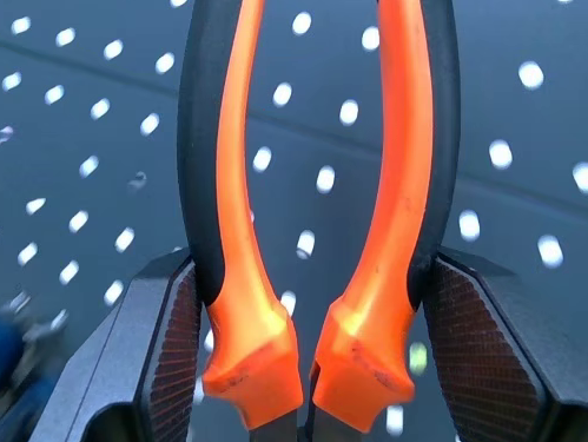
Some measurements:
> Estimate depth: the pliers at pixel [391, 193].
About 8.6 centimetres.
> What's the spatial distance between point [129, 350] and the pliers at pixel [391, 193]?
About 5.2 centimetres.
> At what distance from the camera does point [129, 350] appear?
About 6.4 centimetres.
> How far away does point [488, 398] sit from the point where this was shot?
About 7.4 centimetres.
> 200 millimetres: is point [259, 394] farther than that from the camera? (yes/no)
No.
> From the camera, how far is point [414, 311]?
About 8.8 centimetres.
